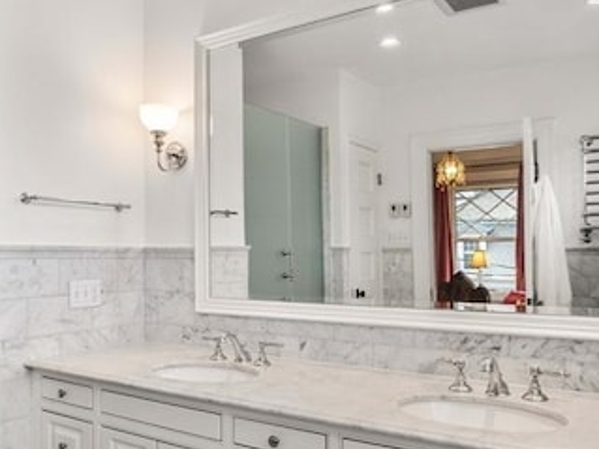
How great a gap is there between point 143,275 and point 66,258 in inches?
18.6

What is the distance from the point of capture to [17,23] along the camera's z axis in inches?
92.4

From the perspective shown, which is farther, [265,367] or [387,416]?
[265,367]

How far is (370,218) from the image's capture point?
2.28 meters

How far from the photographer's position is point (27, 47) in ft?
7.81

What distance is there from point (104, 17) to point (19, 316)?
1.44 metres

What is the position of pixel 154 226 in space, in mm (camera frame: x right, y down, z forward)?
(-728, 13, 2852)

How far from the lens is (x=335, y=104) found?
94.6 inches

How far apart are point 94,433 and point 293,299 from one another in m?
0.94

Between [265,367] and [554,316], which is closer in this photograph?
[554,316]

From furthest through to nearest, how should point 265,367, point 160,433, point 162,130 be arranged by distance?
1. point 162,130
2. point 265,367
3. point 160,433

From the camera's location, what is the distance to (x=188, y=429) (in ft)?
6.01

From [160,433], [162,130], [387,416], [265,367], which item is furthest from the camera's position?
[162,130]

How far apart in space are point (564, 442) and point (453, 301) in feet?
2.52

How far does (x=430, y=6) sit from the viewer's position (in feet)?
7.20

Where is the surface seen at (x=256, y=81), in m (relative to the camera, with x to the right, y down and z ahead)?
(-0.20, -0.62, 2.60)

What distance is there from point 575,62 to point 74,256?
2.05 m

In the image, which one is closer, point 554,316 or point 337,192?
point 554,316

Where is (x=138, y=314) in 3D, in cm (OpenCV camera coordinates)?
(-81, 45, 281)

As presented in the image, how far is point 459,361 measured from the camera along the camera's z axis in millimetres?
1998

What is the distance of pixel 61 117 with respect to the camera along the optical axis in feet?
8.19

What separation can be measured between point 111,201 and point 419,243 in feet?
4.73

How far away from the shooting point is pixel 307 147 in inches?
97.1
